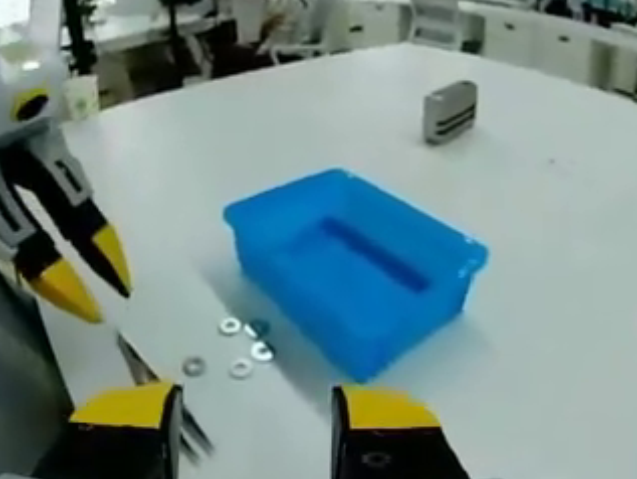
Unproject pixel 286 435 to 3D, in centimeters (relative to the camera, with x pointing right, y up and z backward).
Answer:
(-1.5, -11.2, -22.2)

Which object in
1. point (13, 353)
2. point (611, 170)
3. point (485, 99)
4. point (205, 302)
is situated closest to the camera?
point (13, 353)

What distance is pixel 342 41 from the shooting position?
3550mm

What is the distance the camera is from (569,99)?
75.0 cm

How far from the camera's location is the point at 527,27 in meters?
2.20

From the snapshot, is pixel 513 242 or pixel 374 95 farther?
pixel 374 95

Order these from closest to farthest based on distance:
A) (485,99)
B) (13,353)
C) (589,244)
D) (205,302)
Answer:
(13,353)
(205,302)
(589,244)
(485,99)

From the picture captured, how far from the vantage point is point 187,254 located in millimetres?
355

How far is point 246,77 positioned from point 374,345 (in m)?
0.77

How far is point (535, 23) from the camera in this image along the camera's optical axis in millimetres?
2160

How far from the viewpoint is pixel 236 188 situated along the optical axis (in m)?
0.45

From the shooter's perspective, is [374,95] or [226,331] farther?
[374,95]

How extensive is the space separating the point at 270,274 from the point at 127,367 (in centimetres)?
11.7

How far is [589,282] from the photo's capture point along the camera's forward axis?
316mm

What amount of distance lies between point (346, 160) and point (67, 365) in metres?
0.38

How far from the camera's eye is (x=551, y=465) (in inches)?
7.61

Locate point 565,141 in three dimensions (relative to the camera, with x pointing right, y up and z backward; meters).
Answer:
(0.389, 0.134, -0.567)

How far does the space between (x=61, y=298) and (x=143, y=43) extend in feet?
6.73

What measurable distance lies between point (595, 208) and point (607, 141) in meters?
0.26

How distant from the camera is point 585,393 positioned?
0.755 ft

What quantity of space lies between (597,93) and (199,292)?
0.98m

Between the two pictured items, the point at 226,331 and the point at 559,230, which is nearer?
the point at 226,331

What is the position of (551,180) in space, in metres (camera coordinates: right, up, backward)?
(0.291, 0.062, -0.465)
